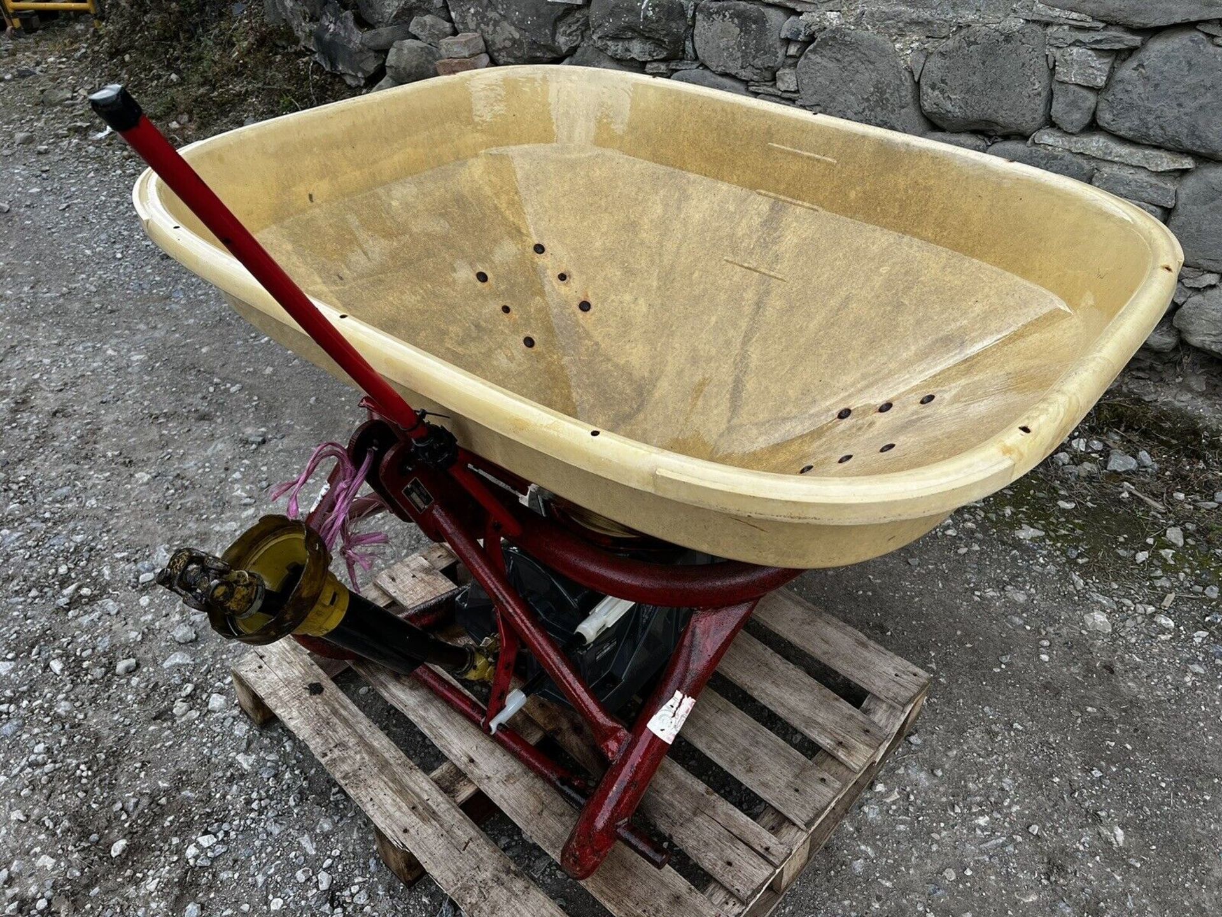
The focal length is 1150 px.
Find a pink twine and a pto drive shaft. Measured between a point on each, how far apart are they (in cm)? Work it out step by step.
Pink twine: at (338, 506), depth ≈ 155.6 cm
Pto drive shaft: at (302, 599), depth ≈ 144.4 cm
Offset across the image ≈ 11.4 cm
Depth offset = 155.6 - 144.4 = 11.2 cm
Straight-line distance = √(offset across the image² + depth offset²) = √(11.4² + 11.2²) = 16.0 cm
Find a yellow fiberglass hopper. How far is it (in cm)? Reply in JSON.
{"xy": [692, 293], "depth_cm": 195.7}
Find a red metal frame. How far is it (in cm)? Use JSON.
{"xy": [491, 521], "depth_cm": 163.4}
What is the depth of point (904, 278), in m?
1.749
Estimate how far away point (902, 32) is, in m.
2.330
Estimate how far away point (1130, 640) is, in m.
2.132
